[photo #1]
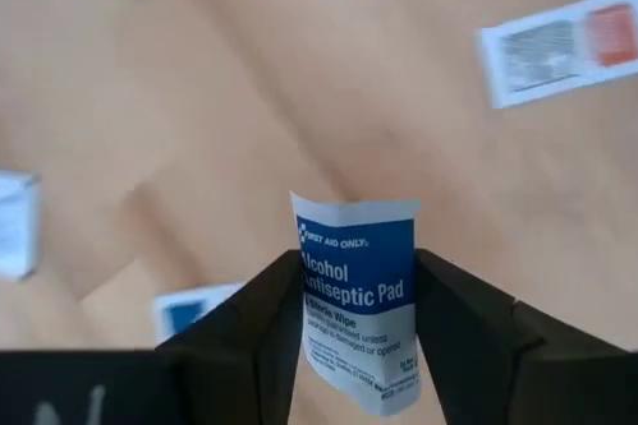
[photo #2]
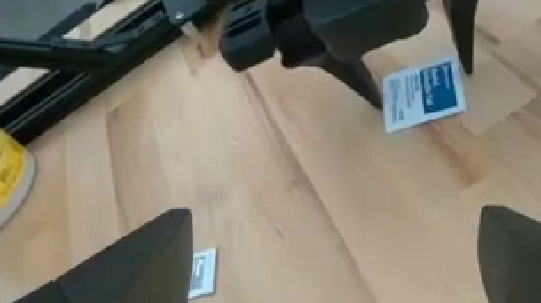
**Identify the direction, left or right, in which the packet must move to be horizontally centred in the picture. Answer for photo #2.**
left

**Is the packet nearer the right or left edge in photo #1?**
right

